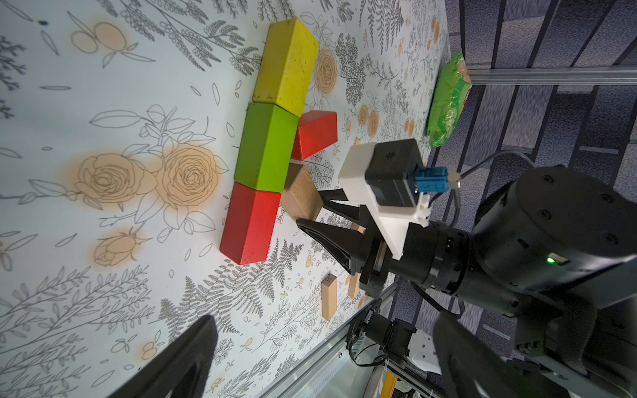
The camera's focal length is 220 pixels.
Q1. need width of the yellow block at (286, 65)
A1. 4.0 centimeters

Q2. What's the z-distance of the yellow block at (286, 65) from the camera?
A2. 16.3 centimeters

